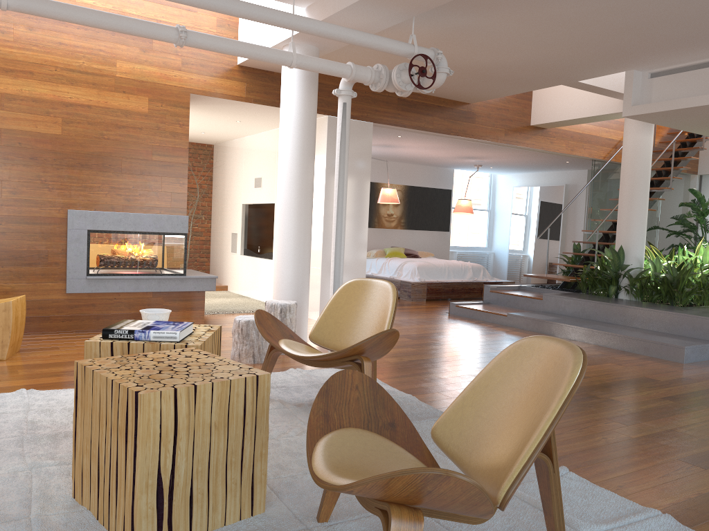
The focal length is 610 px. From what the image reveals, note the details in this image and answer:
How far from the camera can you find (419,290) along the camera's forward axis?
364 inches

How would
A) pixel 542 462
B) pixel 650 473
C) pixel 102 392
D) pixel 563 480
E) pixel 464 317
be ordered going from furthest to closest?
1. pixel 464 317
2. pixel 650 473
3. pixel 563 480
4. pixel 102 392
5. pixel 542 462

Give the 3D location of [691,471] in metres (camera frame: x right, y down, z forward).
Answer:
(1.56, 0.96, 2.84)

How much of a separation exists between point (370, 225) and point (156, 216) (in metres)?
6.07

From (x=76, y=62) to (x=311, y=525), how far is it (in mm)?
4745

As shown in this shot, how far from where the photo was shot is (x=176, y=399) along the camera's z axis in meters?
1.96

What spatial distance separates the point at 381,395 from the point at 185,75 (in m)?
4.61

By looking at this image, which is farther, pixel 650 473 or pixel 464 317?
pixel 464 317

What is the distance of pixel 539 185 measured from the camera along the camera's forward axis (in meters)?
12.2

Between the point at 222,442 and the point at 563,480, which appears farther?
the point at 563,480

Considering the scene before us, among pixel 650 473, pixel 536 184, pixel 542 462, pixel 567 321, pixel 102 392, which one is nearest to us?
pixel 542 462

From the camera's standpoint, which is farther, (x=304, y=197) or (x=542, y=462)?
(x=304, y=197)

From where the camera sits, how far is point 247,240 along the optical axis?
28.5 ft

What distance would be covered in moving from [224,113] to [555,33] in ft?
11.9

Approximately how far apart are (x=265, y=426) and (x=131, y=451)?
48cm

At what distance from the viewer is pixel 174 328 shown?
277 centimetres

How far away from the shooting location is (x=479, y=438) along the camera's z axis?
1.96 m

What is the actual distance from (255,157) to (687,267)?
18.3ft

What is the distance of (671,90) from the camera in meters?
5.74

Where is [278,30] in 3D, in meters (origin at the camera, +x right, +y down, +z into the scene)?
(-0.66, -2.04, 5.32)

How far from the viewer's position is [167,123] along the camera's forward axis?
5.79 metres

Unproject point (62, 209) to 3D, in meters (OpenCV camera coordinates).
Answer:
(-2.55, -0.49, 5.36)

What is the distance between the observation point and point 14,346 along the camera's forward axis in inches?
177
